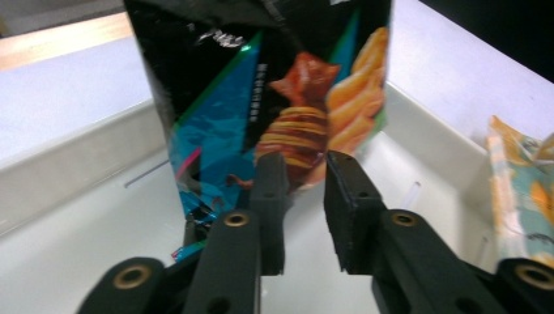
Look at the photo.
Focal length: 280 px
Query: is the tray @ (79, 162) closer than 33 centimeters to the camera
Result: yep
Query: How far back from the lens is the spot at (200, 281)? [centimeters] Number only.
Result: 5.3
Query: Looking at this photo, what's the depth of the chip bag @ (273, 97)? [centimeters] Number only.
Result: 10.0
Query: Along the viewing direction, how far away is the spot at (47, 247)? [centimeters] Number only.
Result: 12.7
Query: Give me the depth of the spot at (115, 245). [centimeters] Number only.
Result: 13.4
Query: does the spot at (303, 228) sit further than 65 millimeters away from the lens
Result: yep
